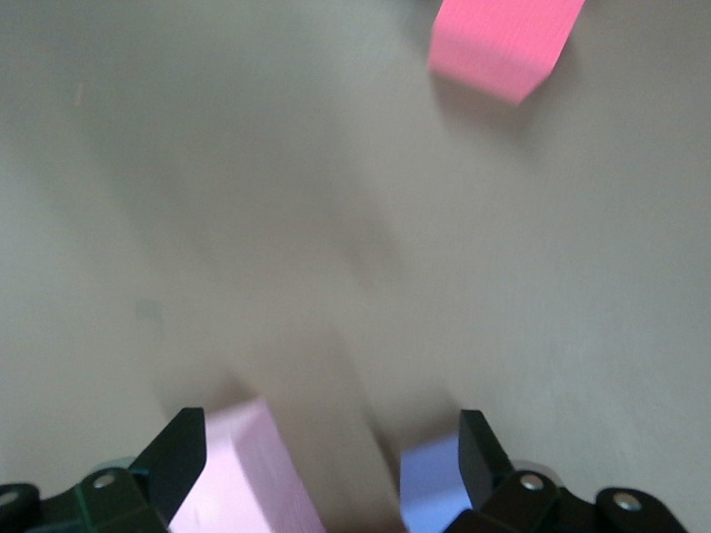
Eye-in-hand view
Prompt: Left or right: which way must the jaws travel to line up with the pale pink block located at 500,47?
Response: Right, that's it.

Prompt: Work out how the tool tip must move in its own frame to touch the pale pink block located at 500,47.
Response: Shift 75 mm to the right, 162 mm up and 48 mm forward.

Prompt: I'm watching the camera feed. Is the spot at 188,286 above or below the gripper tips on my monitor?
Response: The spot at 188,286 appears above the gripper tips in the image.

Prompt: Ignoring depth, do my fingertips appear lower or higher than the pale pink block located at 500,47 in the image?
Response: The fingertips are lower in the image.

